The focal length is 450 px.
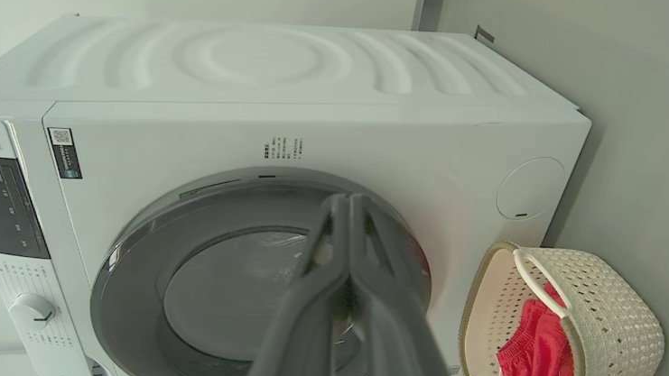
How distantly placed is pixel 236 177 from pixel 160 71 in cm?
19.3

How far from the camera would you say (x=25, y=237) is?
1.847 feet

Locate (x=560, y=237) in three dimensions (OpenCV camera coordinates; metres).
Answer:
(0.323, 0.072, 0.633)

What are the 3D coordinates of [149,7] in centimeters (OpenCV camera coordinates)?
(-38.3, -37.2, 91.8)

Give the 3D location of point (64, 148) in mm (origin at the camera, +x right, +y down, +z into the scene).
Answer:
(-303, -44, 491)

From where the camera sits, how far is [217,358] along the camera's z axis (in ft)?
2.244

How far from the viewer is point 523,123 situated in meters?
0.529

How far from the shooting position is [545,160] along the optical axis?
560 mm

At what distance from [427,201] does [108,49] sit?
499mm

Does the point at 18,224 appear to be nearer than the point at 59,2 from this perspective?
Yes

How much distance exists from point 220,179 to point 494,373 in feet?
1.628

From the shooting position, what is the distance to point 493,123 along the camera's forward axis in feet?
1.721

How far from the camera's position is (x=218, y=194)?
49.9 centimetres

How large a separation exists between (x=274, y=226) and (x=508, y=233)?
12.68 inches

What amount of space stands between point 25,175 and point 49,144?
0.198 feet

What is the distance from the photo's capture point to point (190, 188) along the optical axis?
20.05 inches

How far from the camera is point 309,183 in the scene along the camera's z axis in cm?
50.9

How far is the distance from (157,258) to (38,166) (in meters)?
0.171

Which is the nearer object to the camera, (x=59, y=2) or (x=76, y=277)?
(x=76, y=277)

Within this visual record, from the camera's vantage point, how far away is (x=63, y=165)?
502mm
